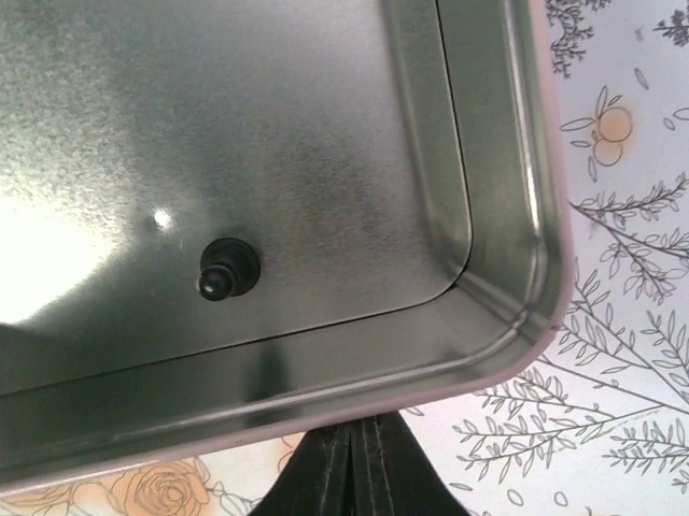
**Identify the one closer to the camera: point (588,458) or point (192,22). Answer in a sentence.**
That would be point (192,22).

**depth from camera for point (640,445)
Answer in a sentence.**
The camera is 14.7 cm from point (640,445).

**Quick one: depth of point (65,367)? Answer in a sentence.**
The depth is 14.0 cm.

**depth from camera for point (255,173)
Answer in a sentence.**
Its depth is about 13.3 cm.

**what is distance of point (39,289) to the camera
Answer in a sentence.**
The camera is 13.5 cm from point (39,289).

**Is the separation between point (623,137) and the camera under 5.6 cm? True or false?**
False.

